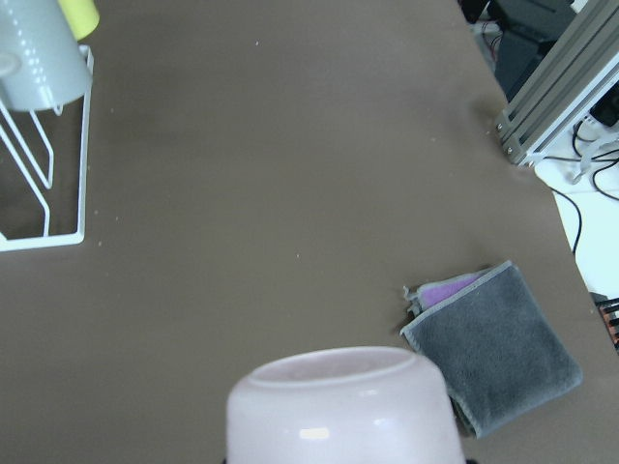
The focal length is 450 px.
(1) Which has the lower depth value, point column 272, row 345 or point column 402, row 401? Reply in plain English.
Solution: Point column 402, row 401, I think.
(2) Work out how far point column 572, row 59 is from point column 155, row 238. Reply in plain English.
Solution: Just about 42.3 cm.
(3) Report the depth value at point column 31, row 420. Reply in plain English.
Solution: About 32.5 cm.
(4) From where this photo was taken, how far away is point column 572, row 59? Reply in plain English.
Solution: Approximately 42.0 cm.
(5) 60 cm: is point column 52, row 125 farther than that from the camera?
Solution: No
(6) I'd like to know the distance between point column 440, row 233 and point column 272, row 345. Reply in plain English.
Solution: They're about 20.5 cm apart.
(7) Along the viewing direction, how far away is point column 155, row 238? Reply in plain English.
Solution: 40.6 cm from the camera.
